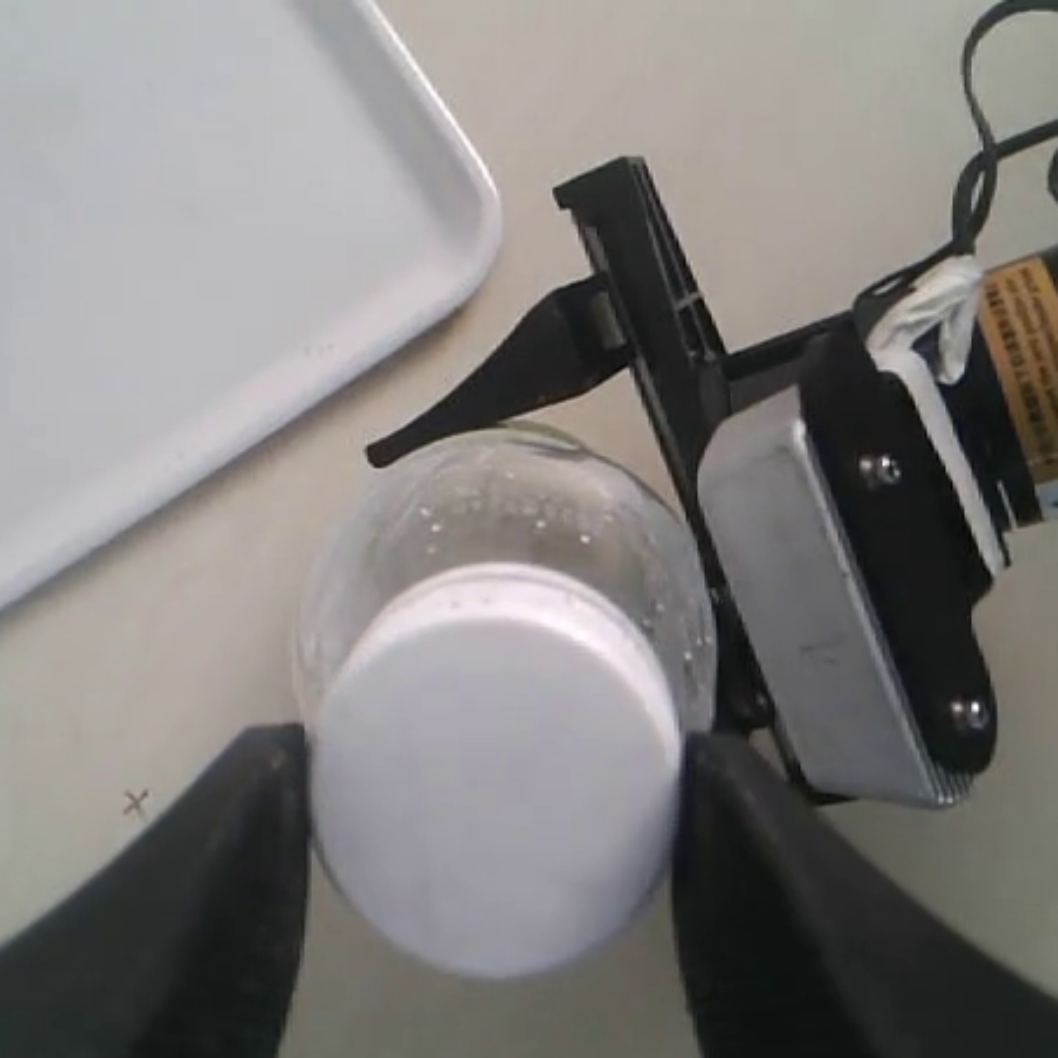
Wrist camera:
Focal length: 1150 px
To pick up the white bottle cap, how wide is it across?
Around 3.5 centimeters.
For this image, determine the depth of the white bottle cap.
Around 10.9 centimeters.
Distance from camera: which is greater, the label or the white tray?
The white tray.
